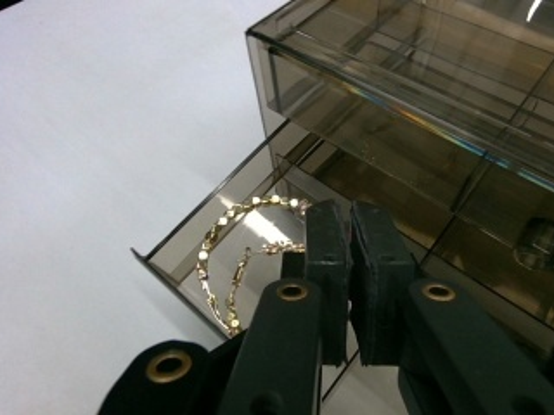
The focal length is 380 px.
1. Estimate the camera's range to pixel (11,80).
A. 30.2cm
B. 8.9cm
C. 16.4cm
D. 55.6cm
A. 30.2cm
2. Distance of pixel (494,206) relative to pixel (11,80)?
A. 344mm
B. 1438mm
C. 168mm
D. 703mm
A. 344mm
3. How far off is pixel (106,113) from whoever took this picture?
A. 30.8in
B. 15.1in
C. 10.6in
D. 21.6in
C. 10.6in
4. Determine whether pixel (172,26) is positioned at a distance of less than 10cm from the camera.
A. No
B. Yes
A. No
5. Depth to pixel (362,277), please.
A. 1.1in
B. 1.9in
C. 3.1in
C. 3.1in
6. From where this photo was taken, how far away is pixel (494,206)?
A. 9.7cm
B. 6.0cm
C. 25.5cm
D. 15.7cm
A. 9.7cm
